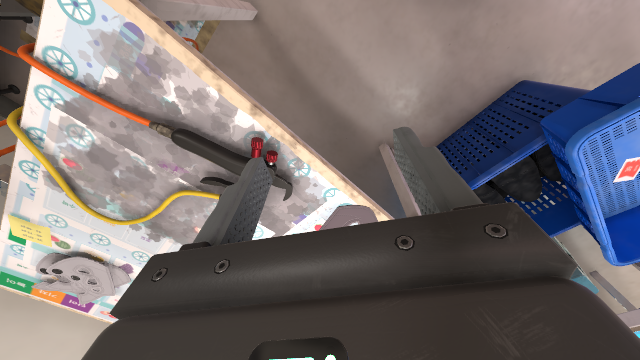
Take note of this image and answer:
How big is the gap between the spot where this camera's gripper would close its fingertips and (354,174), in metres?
1.163

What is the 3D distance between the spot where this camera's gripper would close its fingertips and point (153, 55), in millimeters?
313

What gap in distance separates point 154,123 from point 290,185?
224 mm

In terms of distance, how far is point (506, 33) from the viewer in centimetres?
90.5

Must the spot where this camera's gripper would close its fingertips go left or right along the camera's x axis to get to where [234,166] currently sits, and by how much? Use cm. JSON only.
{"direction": "left", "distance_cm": 14.2}

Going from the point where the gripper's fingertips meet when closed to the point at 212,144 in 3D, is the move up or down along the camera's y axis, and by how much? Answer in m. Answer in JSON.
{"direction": "up", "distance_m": 0.040}

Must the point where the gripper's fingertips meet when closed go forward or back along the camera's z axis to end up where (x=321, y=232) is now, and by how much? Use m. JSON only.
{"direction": "back", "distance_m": 0.085}

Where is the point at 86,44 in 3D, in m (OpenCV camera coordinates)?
(-0.305, -0.177, 0.302)

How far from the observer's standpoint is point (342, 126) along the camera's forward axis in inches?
44.88

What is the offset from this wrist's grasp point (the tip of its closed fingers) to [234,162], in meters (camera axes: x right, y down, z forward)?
(-0.141, -0.012, 0.215)

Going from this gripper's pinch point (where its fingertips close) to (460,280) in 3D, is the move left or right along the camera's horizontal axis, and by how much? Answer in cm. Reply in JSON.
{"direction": "right", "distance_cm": 2.4}

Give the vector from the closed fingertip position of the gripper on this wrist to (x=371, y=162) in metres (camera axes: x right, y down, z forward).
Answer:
(0.274, -0.079, 1.100)

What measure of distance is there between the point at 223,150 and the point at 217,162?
0.022m

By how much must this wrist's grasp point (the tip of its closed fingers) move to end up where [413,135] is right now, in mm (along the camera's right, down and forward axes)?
(46, -9, -26)

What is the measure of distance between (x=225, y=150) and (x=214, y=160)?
2.3cm

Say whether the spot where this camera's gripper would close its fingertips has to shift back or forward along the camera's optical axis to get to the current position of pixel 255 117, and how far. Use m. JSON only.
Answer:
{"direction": "forward", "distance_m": 0.199}

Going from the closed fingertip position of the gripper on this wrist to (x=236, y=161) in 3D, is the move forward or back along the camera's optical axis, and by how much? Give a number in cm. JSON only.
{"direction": "forward", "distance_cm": 21.5}

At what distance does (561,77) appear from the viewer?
98.9cm

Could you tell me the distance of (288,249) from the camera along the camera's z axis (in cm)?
6.5

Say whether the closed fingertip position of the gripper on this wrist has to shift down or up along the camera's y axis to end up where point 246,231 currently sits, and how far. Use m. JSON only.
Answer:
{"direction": "down", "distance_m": 0.041}
